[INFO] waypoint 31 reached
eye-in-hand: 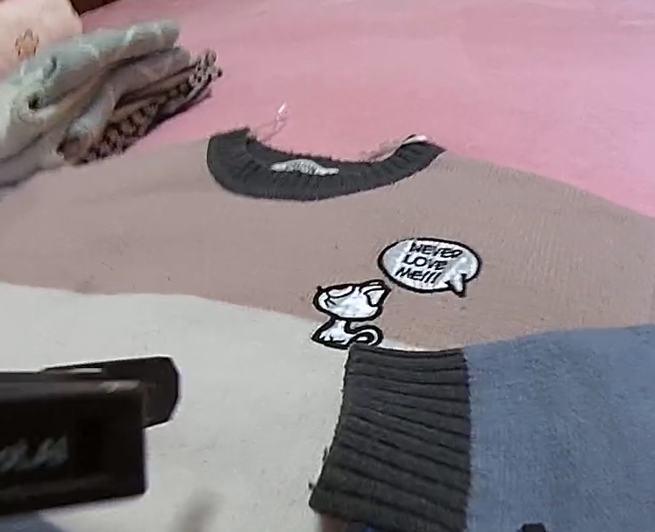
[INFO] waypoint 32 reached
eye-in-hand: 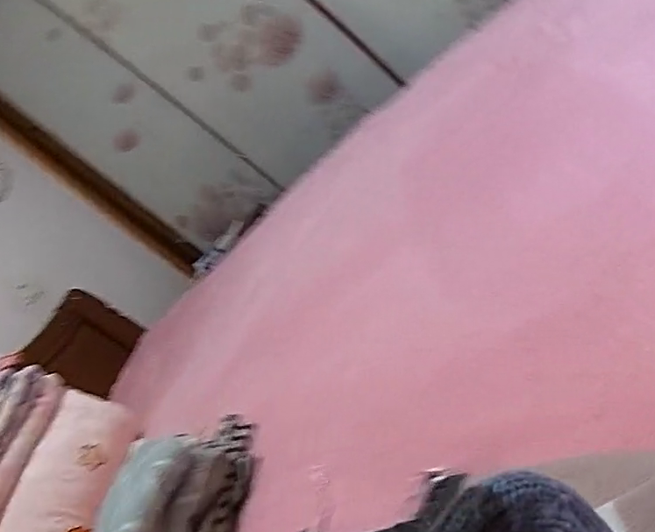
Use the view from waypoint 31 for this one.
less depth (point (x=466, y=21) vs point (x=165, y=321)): point (x=165, y=321)
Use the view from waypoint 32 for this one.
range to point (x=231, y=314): 119.6 cm
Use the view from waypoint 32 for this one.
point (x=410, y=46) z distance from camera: 196.4 cm
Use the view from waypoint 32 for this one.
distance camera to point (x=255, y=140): 231.7 cm
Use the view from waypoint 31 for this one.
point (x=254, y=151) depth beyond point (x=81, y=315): 11.6 cm
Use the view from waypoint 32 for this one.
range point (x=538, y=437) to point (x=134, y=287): 241.8 cm
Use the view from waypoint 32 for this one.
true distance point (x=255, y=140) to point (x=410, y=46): 76.5 cm
